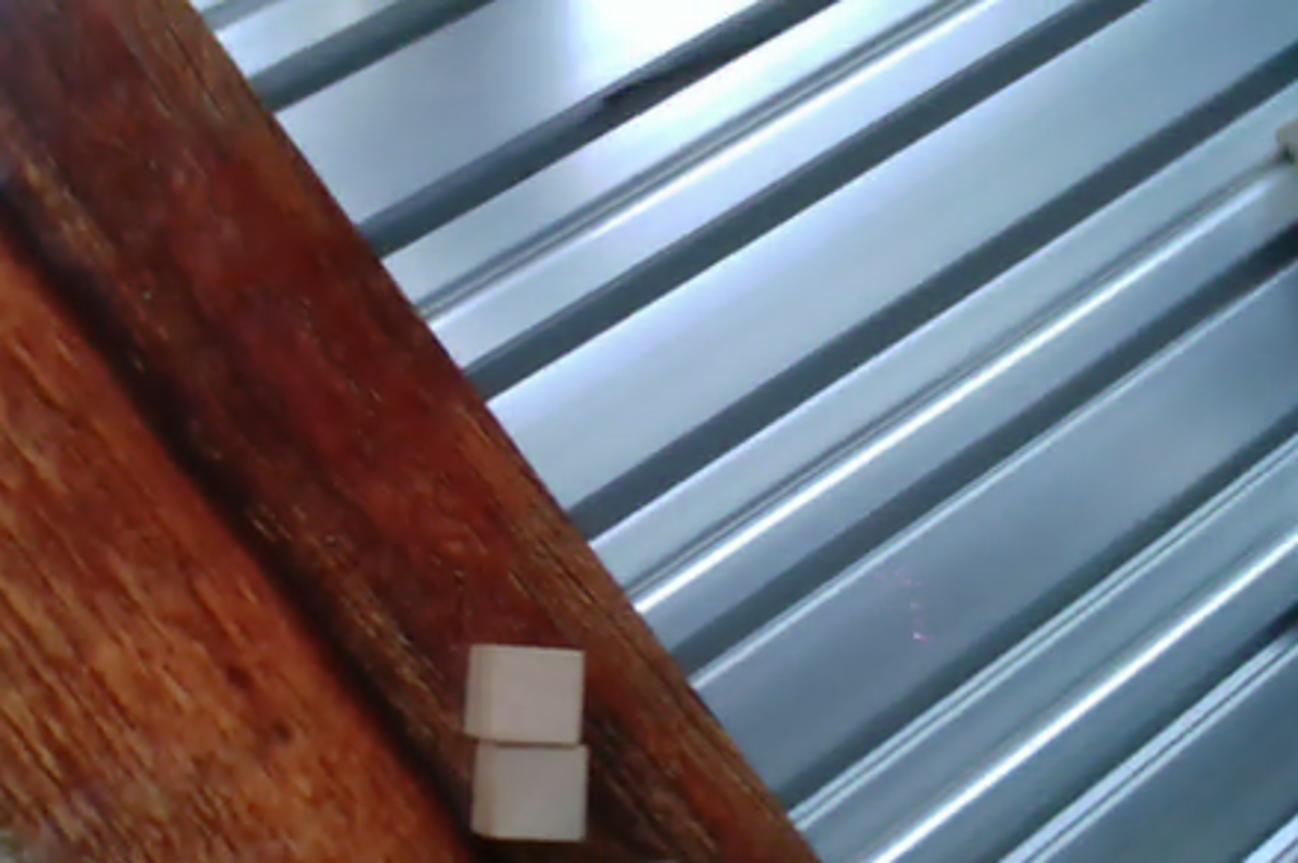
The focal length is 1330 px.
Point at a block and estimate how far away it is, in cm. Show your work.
Position in the image: (527, 678)
Edges: (468, 694), (580, 694)
Apparent size = 580 - 468 = 112 px
Physical size: about 2.3 cm
Distance from the camera = focal length * physical size / apparent size = 1330 * 2.3 / 112 = 27.3 cm
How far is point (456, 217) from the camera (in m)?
0.286
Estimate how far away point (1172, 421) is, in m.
0.298
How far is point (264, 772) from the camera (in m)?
0.269
